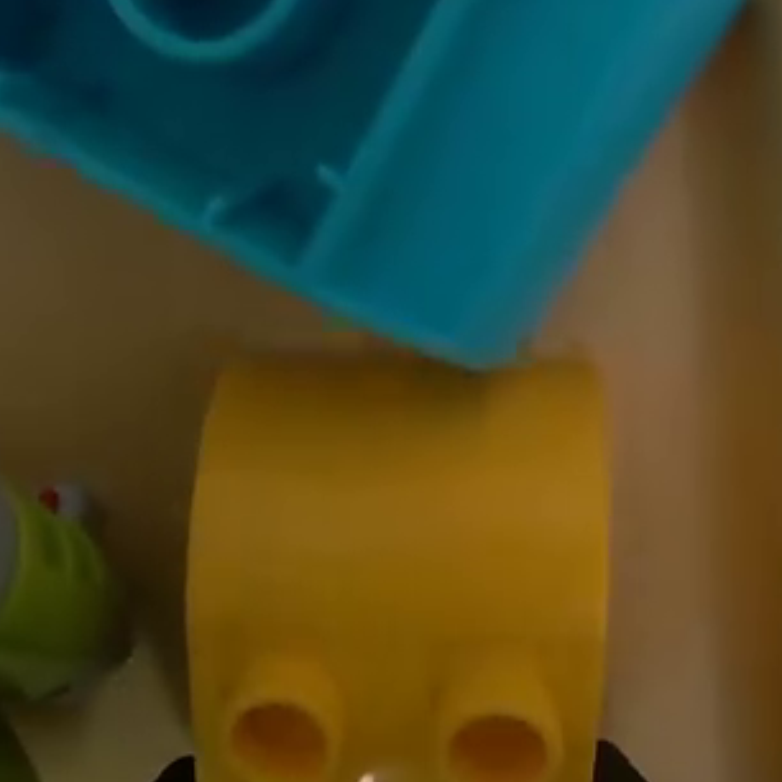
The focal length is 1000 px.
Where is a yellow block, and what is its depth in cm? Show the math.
Location: (399, 560)
Edge pixels: (193, 675), (602, 686)
Size in the image = sqrt((602 - 193)^2 + (686 - 675)^2) = 409 px
Actual size ≈ 3.0 cm
Depth = focal length * actual size / size in the image = 1000 * 3.0 / 409 = 7.3 cm
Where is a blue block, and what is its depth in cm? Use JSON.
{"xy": [376, 52], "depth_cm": 6.5}
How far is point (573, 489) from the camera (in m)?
0.073
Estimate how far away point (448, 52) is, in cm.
6.0
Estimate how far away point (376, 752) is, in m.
0.075
